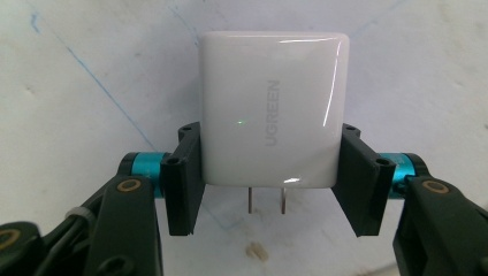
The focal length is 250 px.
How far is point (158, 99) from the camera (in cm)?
12.4
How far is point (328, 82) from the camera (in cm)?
8.2
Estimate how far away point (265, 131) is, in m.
0.086
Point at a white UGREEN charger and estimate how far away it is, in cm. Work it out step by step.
Location: (275, 140)
Endpoints: (274, 32), (274, 186)
Size in the image = 186 − 32 = 154 px
Real size ≈ 5.3 cm
Distance = focal length × real size / size in the image = 250 × 5.3 / 154 = 8.6 cm
